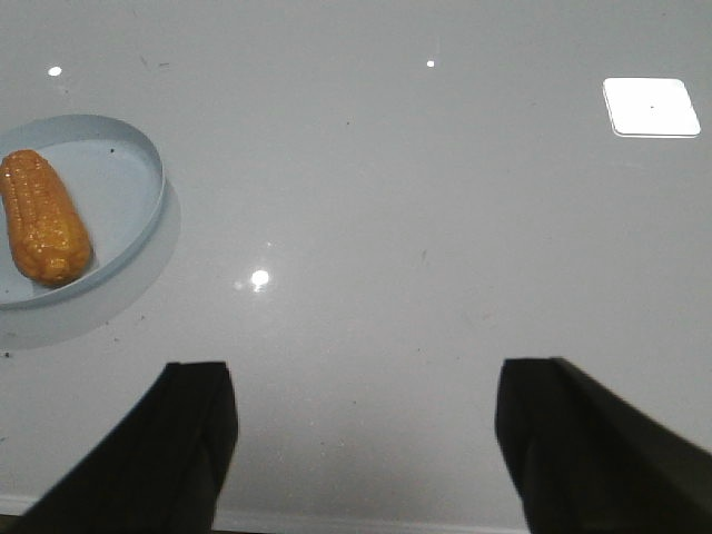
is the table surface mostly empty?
yes, mostly empty
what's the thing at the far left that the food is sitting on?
a light blue-grey plate
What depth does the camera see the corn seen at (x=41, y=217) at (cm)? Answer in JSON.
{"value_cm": 37.2}
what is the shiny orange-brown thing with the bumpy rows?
it looks like an ear of corn, maybe a toy one.
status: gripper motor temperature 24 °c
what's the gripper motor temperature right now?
24 °c
